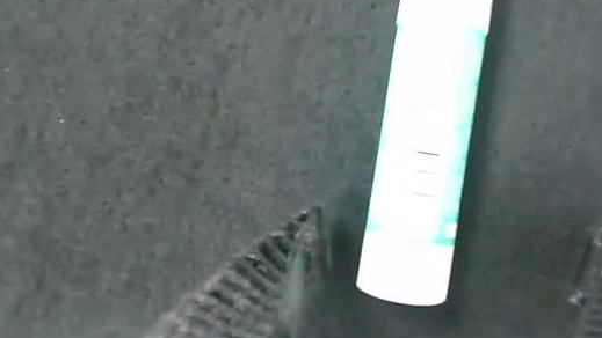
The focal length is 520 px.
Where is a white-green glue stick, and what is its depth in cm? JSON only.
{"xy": [428, 115], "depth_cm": 13.4}
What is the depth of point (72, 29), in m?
0.16
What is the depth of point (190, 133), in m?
0.16
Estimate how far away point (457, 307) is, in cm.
14.8
